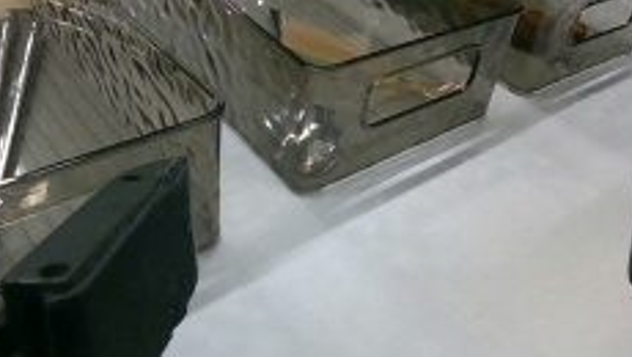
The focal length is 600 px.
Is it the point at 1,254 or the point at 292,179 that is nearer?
the point at 1,254

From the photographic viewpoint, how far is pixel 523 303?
0.878 feet

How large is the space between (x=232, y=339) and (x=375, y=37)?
0.269 metres

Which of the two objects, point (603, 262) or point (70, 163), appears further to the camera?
point (603, 262)

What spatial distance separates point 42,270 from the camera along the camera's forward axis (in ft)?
0.219

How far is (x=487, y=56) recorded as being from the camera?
1.091ft

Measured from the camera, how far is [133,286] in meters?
0.076

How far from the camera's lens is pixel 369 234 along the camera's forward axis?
0.293 meters

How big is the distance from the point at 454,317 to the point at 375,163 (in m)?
0.101

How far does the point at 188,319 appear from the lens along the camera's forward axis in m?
0.252

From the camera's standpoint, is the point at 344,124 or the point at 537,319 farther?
the point at 344,124

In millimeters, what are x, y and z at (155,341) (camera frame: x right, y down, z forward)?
(-21, 22, 83)

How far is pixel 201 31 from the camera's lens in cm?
33.2

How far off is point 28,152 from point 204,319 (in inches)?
5.44

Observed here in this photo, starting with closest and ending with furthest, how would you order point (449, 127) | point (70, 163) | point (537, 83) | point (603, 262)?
point (70, 163), point (603, 262), point (449, 127), point (537, 83)

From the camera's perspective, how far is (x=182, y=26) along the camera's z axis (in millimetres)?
351

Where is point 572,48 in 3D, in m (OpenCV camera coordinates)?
(0.180, -0.091, 0.399)

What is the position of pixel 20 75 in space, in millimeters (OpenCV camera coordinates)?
(-172, -61, 361)

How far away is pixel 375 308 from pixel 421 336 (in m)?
0.023

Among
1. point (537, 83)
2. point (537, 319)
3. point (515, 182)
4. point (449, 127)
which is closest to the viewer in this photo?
point (537, 319)

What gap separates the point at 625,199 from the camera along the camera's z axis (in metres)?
0.327

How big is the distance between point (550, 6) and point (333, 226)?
0.198m

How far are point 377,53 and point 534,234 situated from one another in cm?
12.4
